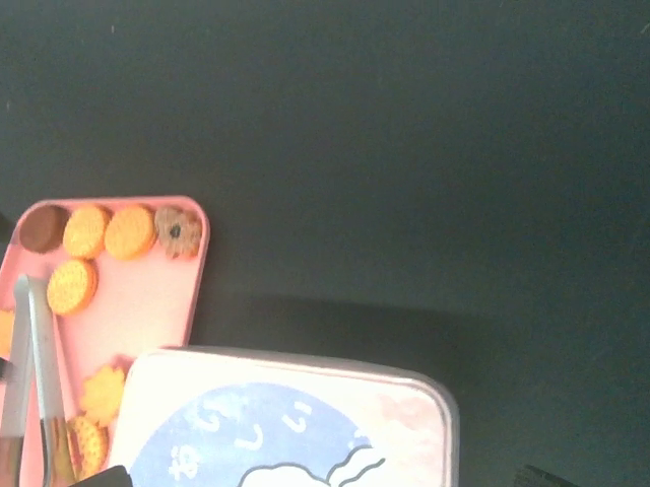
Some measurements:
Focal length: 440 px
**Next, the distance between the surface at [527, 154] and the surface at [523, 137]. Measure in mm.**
13 mm

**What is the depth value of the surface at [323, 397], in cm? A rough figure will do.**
22 cm

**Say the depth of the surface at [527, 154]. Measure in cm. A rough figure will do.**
29 cm

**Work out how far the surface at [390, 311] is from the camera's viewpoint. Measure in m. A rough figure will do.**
0.28 m

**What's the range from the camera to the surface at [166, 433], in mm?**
235 mm

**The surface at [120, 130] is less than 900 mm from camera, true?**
Yep

